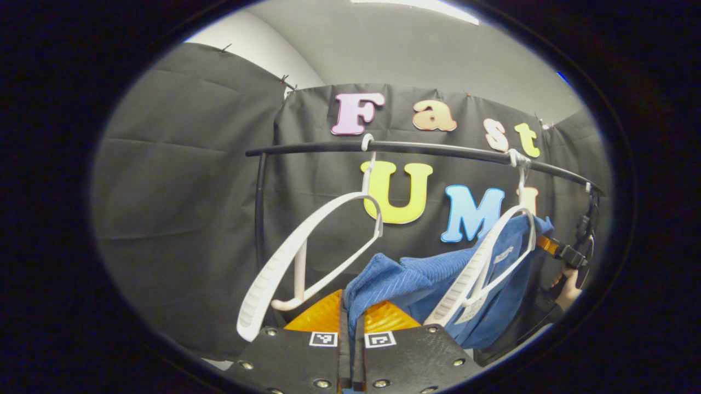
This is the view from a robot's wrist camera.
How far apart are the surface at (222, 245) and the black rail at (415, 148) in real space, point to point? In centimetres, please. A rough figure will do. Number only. 83
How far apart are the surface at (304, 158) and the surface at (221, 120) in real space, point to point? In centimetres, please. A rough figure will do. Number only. 52
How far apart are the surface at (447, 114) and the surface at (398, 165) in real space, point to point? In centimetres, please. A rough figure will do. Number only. 47
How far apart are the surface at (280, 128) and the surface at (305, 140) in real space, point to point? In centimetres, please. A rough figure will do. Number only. 20
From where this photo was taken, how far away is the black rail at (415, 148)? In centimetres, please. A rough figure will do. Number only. 23
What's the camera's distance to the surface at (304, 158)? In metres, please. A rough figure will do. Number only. 0.87
